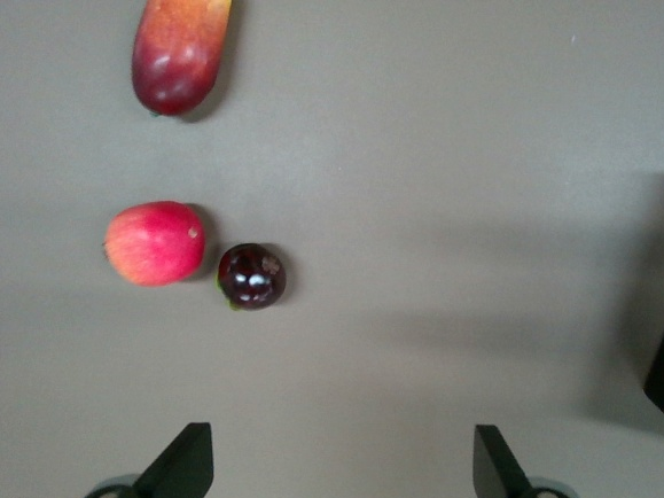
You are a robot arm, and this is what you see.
Query: The small red apple at [154, 241]: how far in front of the fingers, along the direction the hand points, in millimeters?
Result: 205 millimeters
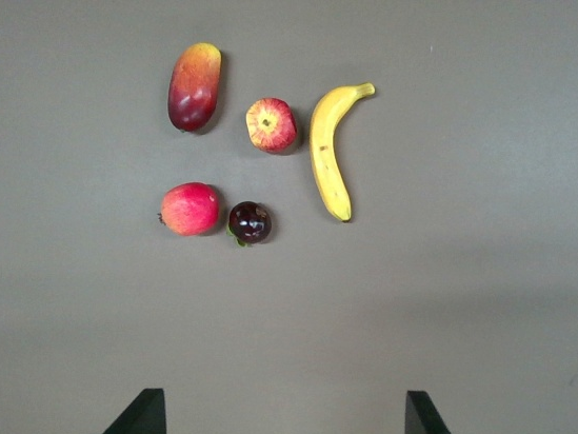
Query: The dark purple round fruit at [250, 223]: how far in front of the fingers, along the direction the hand points, in millimeters?
Result: 410 millimeters
